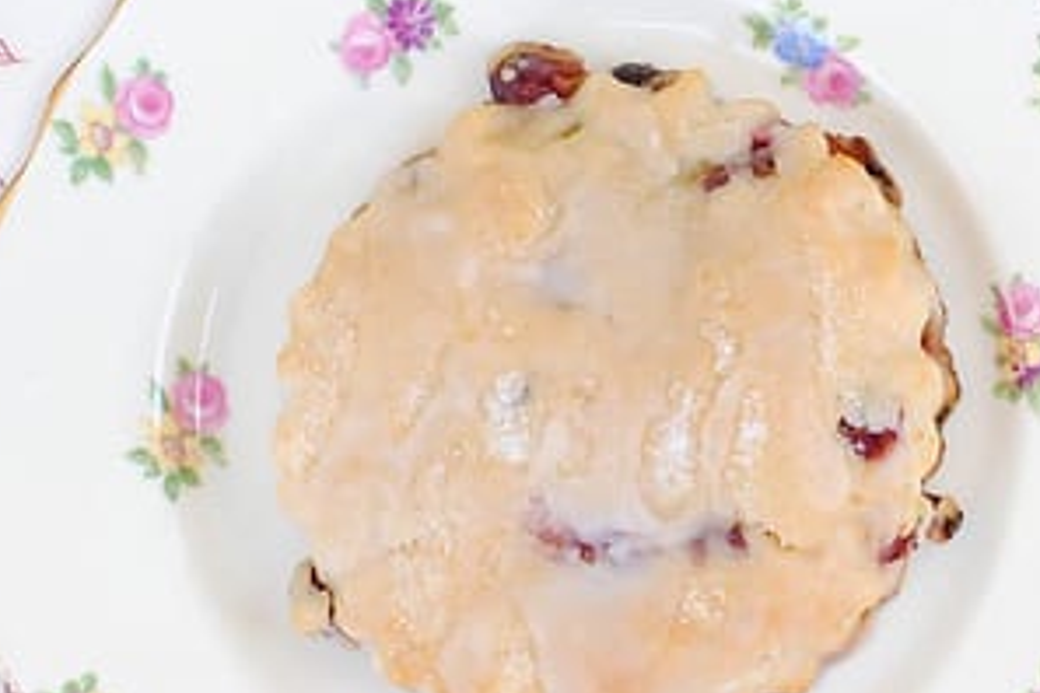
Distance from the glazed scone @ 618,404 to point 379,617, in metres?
0.042 metres.
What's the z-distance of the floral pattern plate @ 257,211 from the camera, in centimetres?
48.7 centimetres.
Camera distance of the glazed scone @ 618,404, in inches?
18.1 inches.
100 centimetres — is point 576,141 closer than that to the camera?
Yes.
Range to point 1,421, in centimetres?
47.7 centimetres.
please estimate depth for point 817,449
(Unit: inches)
18.3 inches.
